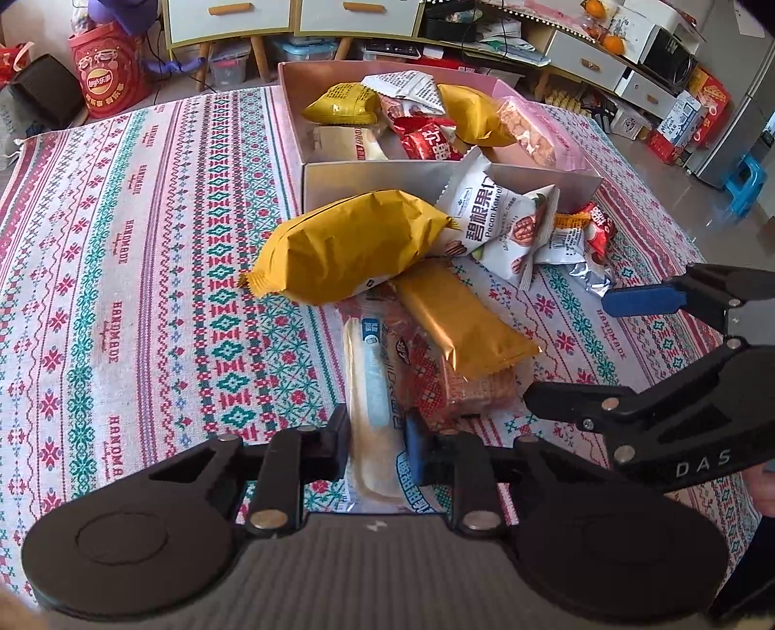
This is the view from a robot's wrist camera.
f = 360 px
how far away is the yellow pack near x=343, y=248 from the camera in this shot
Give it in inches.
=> 6.4
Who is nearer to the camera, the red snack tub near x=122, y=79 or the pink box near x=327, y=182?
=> pink box
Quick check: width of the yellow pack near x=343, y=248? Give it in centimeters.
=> 4.6
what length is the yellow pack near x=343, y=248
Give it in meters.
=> 0.106
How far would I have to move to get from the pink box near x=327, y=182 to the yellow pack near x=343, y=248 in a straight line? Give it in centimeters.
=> 6.0
